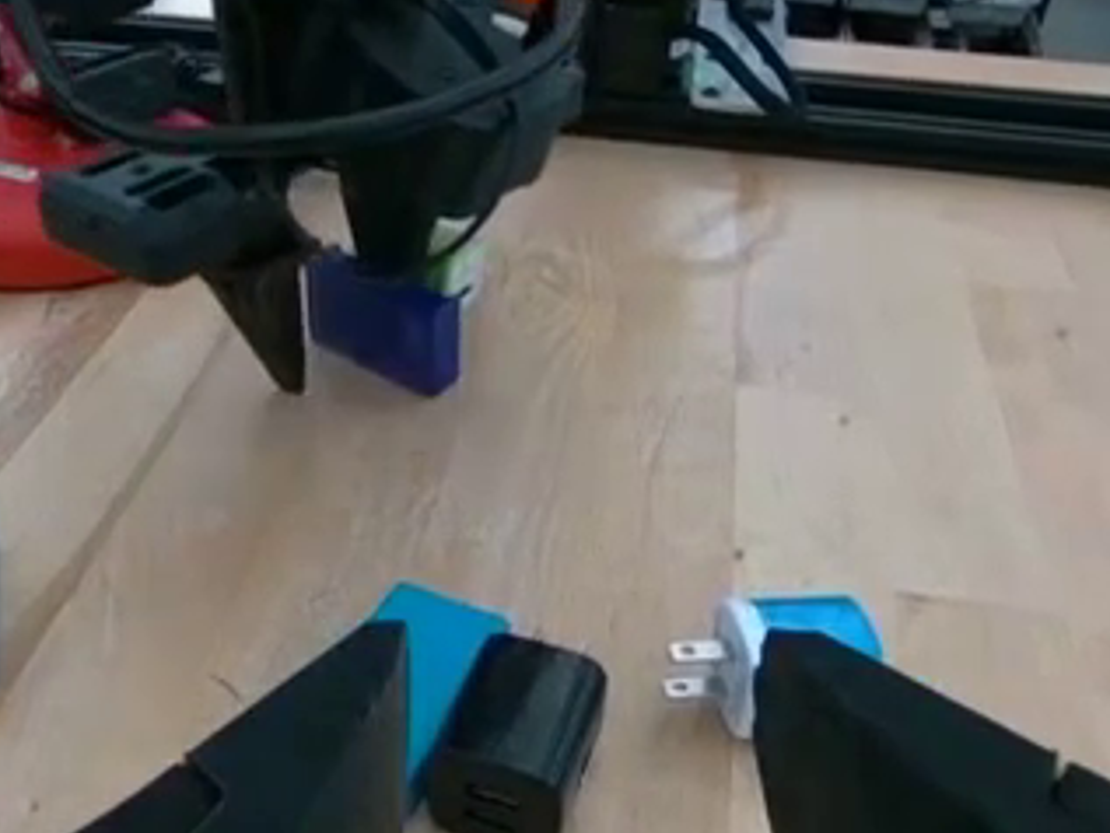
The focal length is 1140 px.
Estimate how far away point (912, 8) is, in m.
2.034
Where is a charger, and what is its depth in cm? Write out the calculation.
Position in the image: (516, 736)
Edges: (449, 719), (587, 769)
Size in pixels = √((587 - 449)² + (769 - 719)²) = 147 px
Real size ≈ 3.3 cm
Depth = focal length × real size / size in pixels = 1140 × 3.3 / 147 = 25.6 cm
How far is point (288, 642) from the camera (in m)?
0.311
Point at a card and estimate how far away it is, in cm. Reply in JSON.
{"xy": [435, 659], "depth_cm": 28.5}
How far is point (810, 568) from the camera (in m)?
0.337
